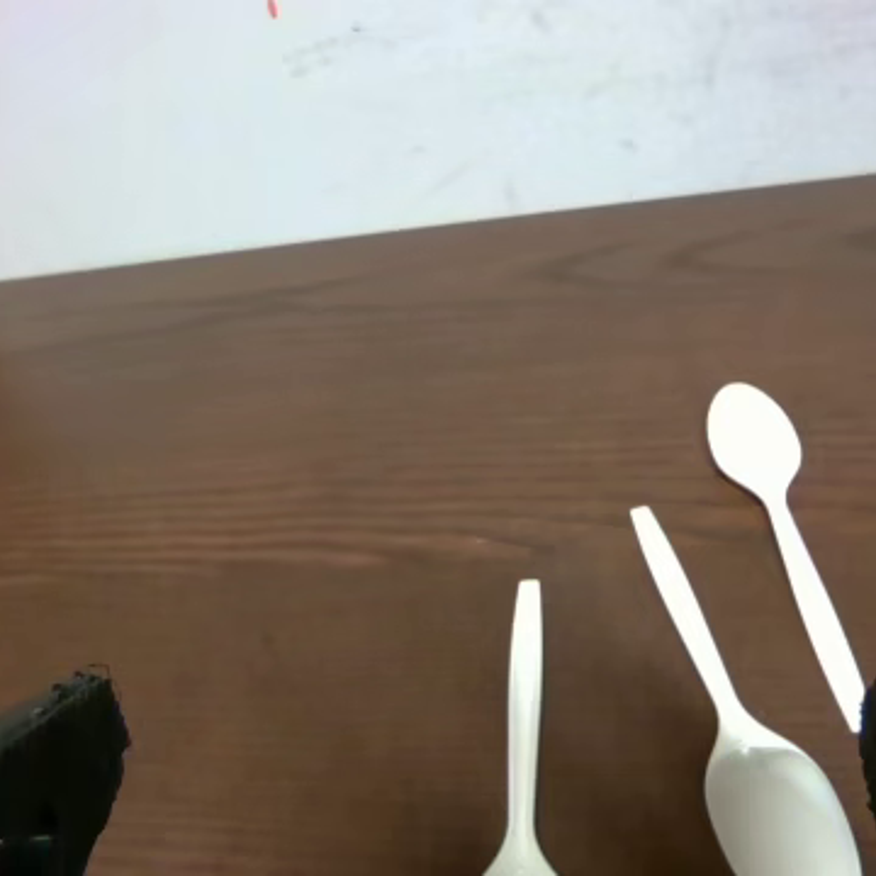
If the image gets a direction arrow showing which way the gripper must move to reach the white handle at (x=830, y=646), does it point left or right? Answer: Right
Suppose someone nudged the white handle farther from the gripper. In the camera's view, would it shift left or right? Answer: Right
